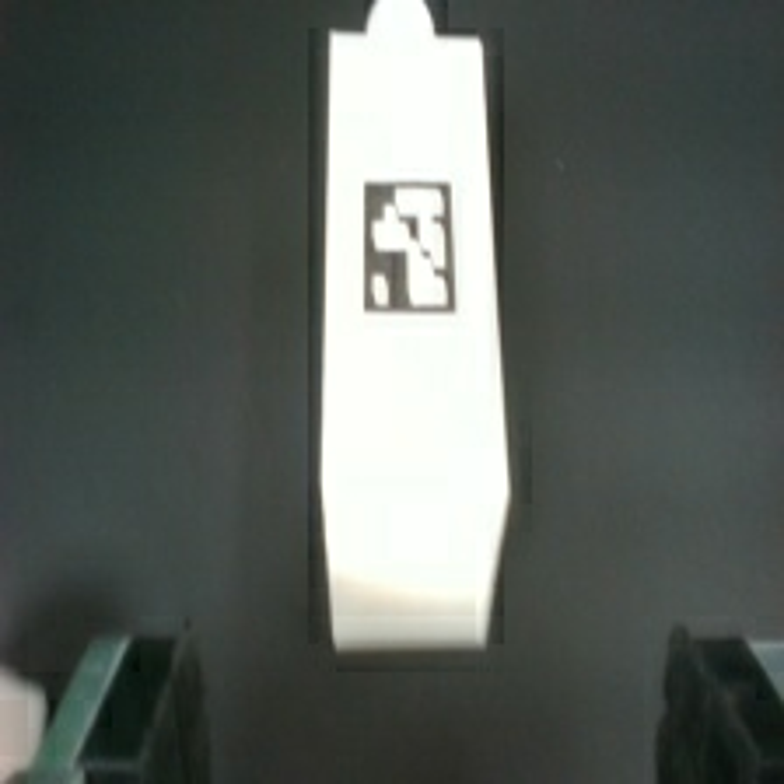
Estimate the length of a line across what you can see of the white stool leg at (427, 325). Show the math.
True size ~ 3.5 cm
Edge pixels: (323, 325), (498, 325)
Size in pixels = 498 - 323 = 175 px
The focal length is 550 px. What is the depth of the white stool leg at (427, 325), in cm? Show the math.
Distance from the camera = focal length * true size / size in pixels = 550 * 3.5 / 175 = 11.0 cm
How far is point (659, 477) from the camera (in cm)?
13.9
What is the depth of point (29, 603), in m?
0.127
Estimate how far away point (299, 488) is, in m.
0.136
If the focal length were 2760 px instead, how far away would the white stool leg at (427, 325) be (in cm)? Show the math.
Distance from the camera = focal length * true size / size in pixels = 2760 * 3.5 / 175 = 55.2 cm
